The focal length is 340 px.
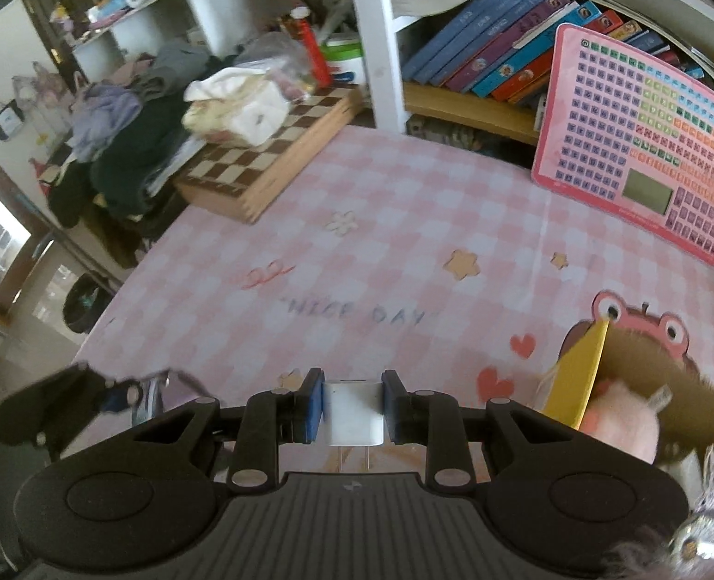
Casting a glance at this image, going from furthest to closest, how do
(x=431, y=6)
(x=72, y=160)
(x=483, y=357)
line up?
(x=72, y=160)
(x=431, y=6)
(x=483, y=357)

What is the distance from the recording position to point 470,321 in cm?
30.9

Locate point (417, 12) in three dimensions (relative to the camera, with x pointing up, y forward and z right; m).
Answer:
(0.356, 0.332, 0.080)

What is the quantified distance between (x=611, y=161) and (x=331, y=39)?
46.9cm

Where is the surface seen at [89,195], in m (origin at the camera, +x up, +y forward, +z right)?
(0.194, 0.521, -0.535)

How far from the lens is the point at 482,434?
8.3cm

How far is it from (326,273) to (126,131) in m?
0.469

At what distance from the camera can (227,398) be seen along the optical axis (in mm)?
303

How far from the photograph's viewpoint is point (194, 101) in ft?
1.321

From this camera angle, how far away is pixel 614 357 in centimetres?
17.9

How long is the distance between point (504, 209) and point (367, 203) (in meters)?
0.164

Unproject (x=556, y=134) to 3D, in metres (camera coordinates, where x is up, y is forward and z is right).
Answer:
(0.189, 0.337, 0.242)

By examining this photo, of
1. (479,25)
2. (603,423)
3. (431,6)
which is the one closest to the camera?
(603,423)

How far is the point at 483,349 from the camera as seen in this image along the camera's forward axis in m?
0.293

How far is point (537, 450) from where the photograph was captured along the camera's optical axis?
0.202 feet

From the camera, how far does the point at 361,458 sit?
25.9 centimetres

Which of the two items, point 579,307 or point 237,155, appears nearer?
point 579,307

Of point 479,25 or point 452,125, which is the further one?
point 452,125

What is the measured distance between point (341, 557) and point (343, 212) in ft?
1.275

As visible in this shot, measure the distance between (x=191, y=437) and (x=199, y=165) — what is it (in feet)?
1.517

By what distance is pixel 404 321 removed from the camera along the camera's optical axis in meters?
0.319

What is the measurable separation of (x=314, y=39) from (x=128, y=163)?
1.180ft
